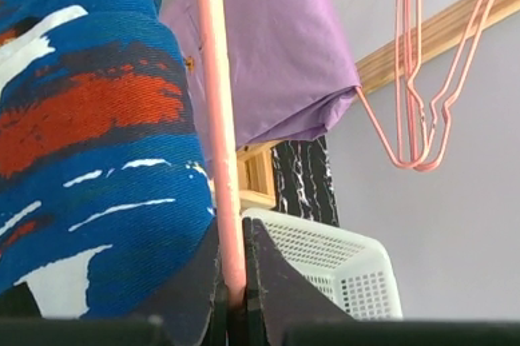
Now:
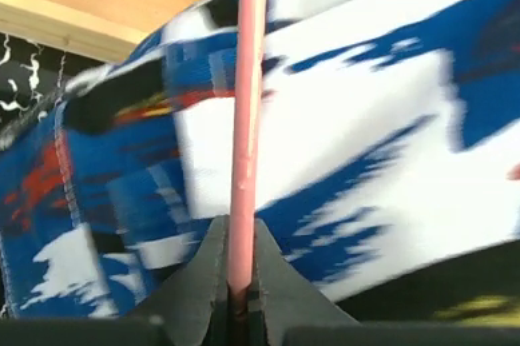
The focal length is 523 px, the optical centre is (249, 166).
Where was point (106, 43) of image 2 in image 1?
hidden
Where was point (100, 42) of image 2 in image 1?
hidden
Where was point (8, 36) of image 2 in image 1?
out of view
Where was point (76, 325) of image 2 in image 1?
on the gripper
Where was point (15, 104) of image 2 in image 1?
out of view
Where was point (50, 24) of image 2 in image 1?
out of view
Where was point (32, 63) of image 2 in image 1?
out of view
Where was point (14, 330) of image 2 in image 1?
on the gripper
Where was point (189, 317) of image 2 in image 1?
on the gripper
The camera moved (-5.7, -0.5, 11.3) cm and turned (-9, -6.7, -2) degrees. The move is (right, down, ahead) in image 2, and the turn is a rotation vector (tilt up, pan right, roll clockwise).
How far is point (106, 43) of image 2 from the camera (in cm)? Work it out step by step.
Match in image 1: hidden, so can't triangulate
Depth ≈ 50.1 cm
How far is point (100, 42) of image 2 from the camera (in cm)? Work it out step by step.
Match in image 1: hidden, so can't triangulate
Depth ≈ 49.8 cm
